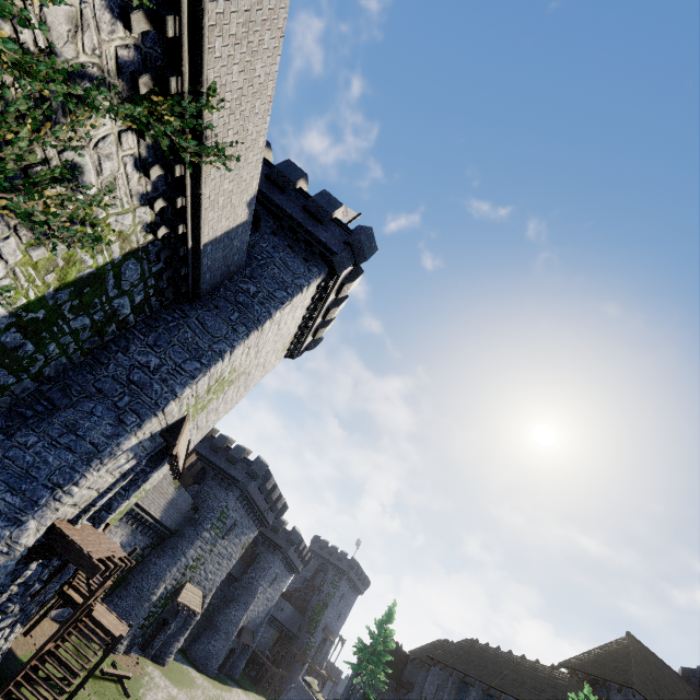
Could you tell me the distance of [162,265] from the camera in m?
11.5

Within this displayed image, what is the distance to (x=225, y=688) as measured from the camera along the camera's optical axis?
40.1m

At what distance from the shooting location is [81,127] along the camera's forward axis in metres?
6.43

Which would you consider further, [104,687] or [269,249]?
[104,687]

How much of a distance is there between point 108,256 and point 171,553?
2953 centimetres

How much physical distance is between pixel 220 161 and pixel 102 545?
13711mm

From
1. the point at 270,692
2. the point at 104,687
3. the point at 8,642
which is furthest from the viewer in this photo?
the point at 270,692

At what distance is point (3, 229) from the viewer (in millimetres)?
6766

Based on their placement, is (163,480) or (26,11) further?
(163,480)

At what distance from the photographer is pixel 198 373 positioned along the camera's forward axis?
12.8 meters

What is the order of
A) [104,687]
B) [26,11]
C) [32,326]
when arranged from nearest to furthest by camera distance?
[26,11] → [32,326] → [104,687]

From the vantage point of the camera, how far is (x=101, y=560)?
1129cm

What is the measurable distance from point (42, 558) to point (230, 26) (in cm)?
1684

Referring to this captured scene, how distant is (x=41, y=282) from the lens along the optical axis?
8.25 m

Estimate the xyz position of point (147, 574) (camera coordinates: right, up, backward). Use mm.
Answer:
(-16349, -18112, -28203)

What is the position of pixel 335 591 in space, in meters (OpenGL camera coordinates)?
(-2.82, -46.12, -66.94)

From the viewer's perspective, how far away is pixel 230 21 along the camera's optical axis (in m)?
7.05

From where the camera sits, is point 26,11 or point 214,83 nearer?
point 26,11

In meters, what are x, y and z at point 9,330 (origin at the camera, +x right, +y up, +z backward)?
(-7.89, 0.44, -8.11)

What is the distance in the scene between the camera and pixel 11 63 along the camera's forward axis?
17.3 feet

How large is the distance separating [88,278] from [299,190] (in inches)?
466

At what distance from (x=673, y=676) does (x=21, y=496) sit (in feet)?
173

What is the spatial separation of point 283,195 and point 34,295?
40.3 ft
